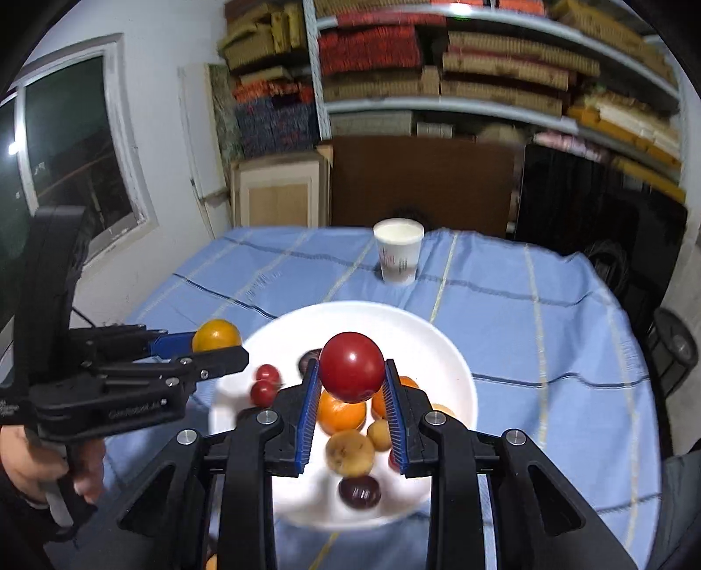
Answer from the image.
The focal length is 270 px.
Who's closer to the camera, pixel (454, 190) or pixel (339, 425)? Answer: Pixel (339, 425).
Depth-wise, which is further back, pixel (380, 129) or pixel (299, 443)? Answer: Pixel (380, 129).
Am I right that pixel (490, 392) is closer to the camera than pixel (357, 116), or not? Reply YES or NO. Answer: YES.
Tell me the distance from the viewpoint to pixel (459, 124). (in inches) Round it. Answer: 37 inches.
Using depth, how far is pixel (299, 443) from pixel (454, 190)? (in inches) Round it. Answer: 46 inches.
